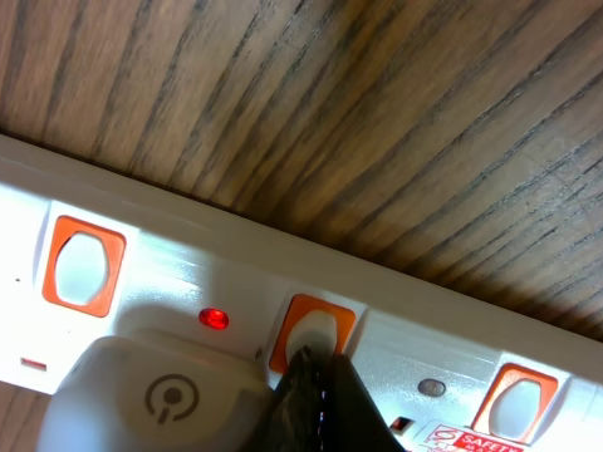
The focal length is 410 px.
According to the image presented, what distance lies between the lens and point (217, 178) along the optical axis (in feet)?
0.351

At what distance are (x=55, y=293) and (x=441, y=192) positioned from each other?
9.7cm

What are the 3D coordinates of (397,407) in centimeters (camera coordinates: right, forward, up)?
(2.6, 10.7, -4.8)

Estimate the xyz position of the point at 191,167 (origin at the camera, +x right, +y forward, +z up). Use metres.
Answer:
(-0.028, 0.107, 0.015)

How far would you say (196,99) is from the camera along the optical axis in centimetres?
9.7

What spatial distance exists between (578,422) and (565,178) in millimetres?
65

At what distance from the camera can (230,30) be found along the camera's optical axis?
3.50 inches

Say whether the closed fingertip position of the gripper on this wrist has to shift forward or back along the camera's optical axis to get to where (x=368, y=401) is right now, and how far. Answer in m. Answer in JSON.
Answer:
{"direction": "back", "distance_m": 0.026}

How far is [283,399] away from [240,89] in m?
0.066

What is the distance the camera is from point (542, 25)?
7.7 centimetres

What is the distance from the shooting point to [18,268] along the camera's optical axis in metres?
0.100

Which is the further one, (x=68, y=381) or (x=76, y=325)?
(x=76, y=325)

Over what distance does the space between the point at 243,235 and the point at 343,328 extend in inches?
1.34

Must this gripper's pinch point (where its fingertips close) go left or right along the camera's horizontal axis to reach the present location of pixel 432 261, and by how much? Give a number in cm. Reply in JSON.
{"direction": "right", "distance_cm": 3.0}

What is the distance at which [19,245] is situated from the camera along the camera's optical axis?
9.7 cm

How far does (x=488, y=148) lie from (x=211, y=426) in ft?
0.274

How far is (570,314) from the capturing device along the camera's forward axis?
0.113 metres

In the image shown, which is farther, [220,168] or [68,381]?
[220,168]

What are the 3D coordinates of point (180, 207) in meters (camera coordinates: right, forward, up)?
(-0.030, 0.105, 0.005)

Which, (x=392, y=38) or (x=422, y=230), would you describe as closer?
(x=392, y=38)

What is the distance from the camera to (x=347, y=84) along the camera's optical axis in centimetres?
8.9

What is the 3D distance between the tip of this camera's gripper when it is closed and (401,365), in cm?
2.0

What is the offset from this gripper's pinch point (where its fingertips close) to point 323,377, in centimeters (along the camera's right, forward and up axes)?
(-0.1, -0.6, 0.1)

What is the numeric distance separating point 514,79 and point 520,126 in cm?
1.1

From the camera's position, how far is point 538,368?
100mm
